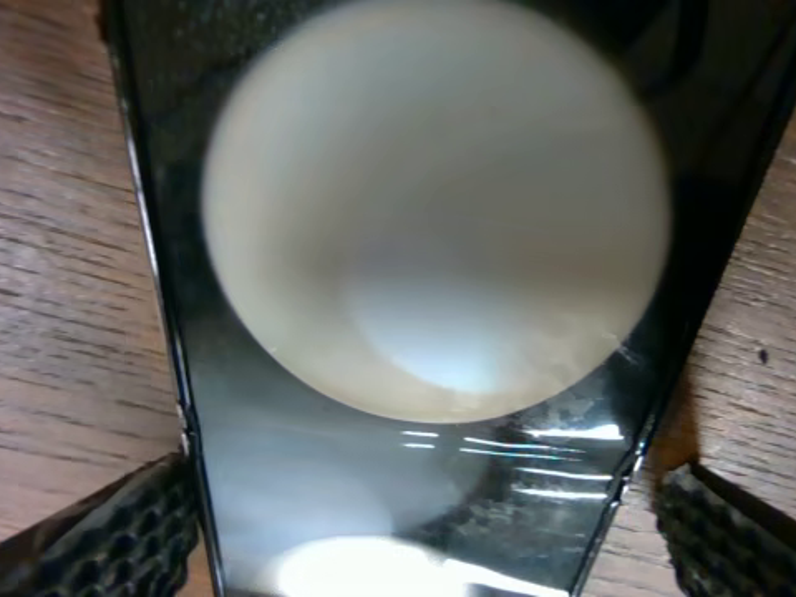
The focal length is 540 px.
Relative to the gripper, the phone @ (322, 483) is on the left.
